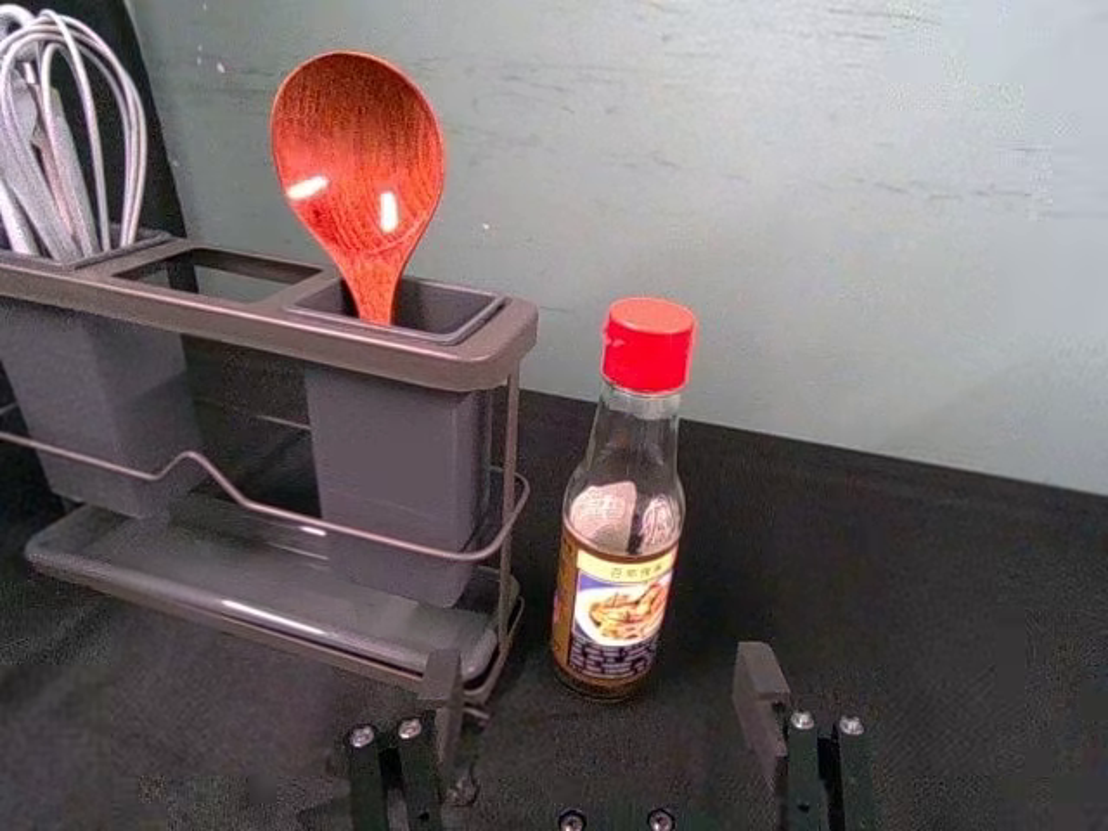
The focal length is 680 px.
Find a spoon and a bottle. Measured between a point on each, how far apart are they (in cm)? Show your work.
Spoon: at (360, 172), depth ≈ 24.5 cm
Bottle: at (618, 539), depth ≈ 24.3 cm
Difference in the image plane ≈ 16.1 cm
Depth difference = 24.5 - 24.3 = 0.2 cm
Straight-line distance = √(difference in the image plane² + depth difference²) = √(16.1² + 0.2²) = 16.1 cm
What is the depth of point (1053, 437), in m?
0.751
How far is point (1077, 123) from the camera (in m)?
0.608
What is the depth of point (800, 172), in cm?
68.4
